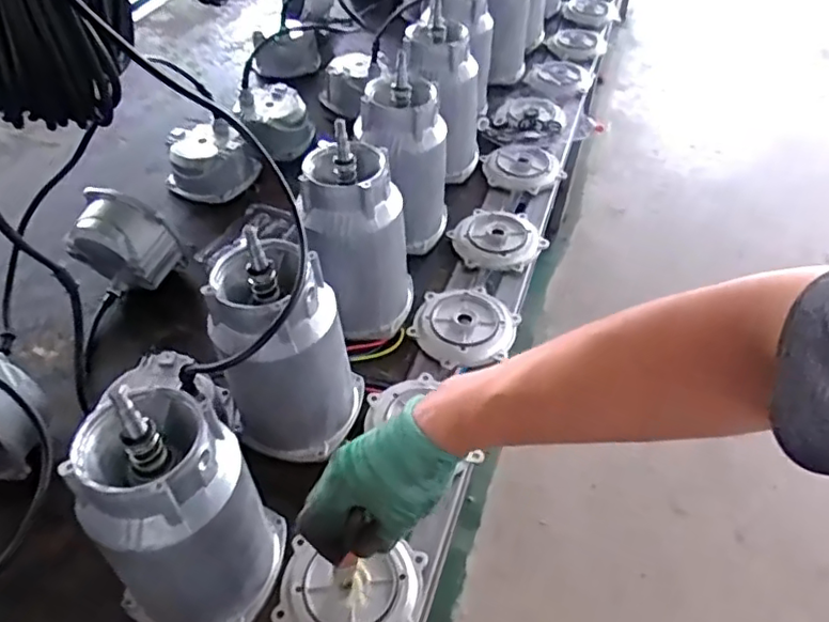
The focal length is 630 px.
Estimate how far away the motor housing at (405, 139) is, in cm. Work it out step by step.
Edge pixels: (370, 81), (440, 238)
Real size ≈ 23.6 cm
Size in the image = √((440 − 370)² + (238 − 81)²) = 172 px
Depth = focal length × real size ÷ size in the image = 630 × 23.6 ÷ 172 = 86.4 cm
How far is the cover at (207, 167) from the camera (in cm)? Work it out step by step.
Edge pixels: (169, 163), (261, 163)
Real size ≈ 14.5 cm
Size in the image = 261 − 169 = 92 px
Depth = focal length × real size ÷ size in the image = 630 × 14.5 ÷ 92 = 99.3 cm
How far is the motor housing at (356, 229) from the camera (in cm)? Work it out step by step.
Edge pixels: (337, 118), (388, 339)
Real size ≈ 26.6 cm
Size in the image = √((388 − 337)² + (339 − 118)²) = 227 px
Depth = focal length × real size ÷ size in the image = 630 × 26.6 ÷ 227 = 73.8 cm
